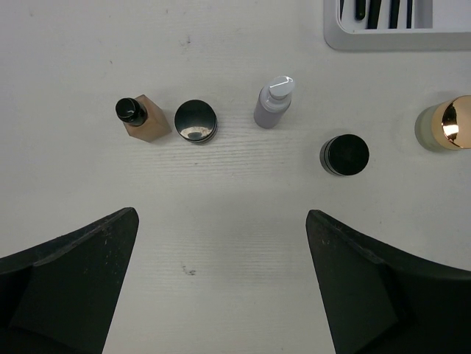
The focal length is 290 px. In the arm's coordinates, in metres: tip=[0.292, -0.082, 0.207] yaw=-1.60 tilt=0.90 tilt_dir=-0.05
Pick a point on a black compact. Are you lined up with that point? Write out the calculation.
Black compact: pixel (195, 117)
Spot straight below the gripper: (225, 199)
Offset right in the image ≈ -0.032 m
Offset up in the image ≈ 0.087 m
Image right, in the arm's axes = (cos(yaw), sin(yaw)) = (cos(-1.60), sin(-1.60)) = (-0.029, -1.000)
Image up, in the arm's axes = (-sin(yaw), cos(yaw)) = (1.000, -0.029)
Move = offset right × image right + offset up × image up = -0.032 × (-0.029, -1.000) + 0.087 × (1.000, -0.029) = (0.088, 0.029) m
Target = tip + move = (0.292, -0.082) + (0.088, 0.029) = (0.380, -0.053) m
Length of the move = √(0.088² + 0.029²) = 0.093 m
Lined up (within 0.02 m)? 0.093 ≥ 0.02, so no
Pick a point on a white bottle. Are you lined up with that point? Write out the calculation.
White bottle: pixel (274, 102)
Spot straight below the gripper: (225, 199)
Offset right in the image ≈ 0.043 m
Offset up in the image ≈ 0.087 m
Image right, in the arm's axes = (cos(yaw), sin(yaw)) = (cos(-1.60), sin(-1.60)) = (-0.029, -1.000)
Image up, in the arm's axes = (-sin(yaw), cos(yaw)) = (1.000, -0.029)
Move = offset right × image right + offset up × image up = 0.043 × (-0.029, -1.000) + 0.087 × (1.000, -0.029) = (0.086, -0.046) m
Target = tip + move = (0.292, -0.082) + (0.086, -0.046) = (0.378, -0.128) m
Length of the move = √(0.086² + (-0.046)²) = 0.098 m
Lined up (within 0.02 m)? 0.098 ≥ 0.02, so no
